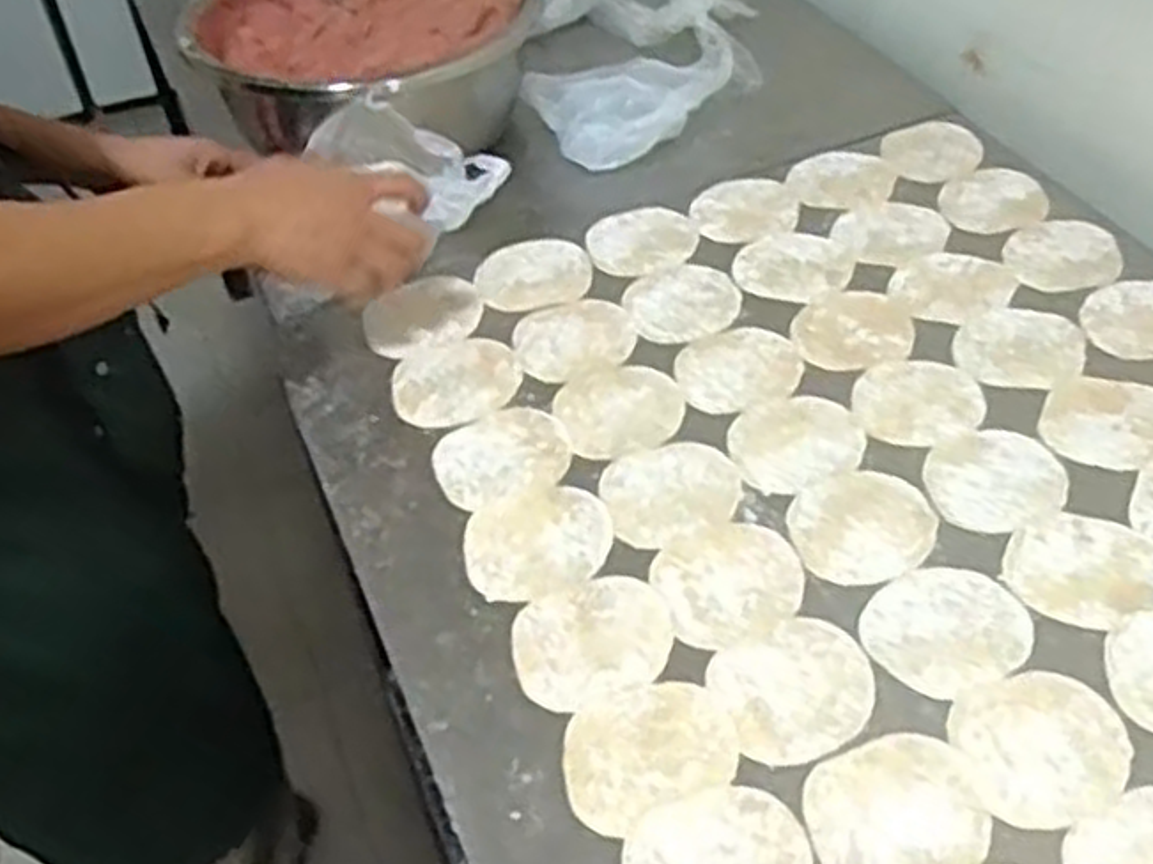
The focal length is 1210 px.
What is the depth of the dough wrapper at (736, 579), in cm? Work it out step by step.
Opposite edges: (668, 608), (797, 554)
Actual span ~ 7.8 cm
Span in the image = sqrt((797 - 668)**2 + (608 - 554)**2) = 140 px
Depth = focal length * actual span / span in the image = 1210 * 7.8 / 140 = 67.4 cm
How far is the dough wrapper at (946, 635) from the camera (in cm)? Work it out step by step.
Opposite edges: (858, 634), (1034, 634)
Actual span ~ 9.4 cm
Span in the image = 1034 - 858 = 176 px
Depth = focal length * actual span / span in the image = 1210 * 9.4 / 176 = 64.6 cm
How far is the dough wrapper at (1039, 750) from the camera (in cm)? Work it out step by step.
Opposite edges: (949, 743), (1132, 743)
Actual span ~ 9.0 cm
Span in the image = 1132 - 949 = 183 px
Depth = focal length * actual span / span in the image = 1210 * 9.0 / 183 = 59.5 cm
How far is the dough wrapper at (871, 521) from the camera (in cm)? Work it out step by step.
Opposite edges: (785, 523), (938, 523)
Actual span ~ 8.9 cm
Span in the image = 938 - 785 = 153 px
Depth = focal length * actual span / span in the image = 1210 * 8.9 / 153 = 70.4 cm
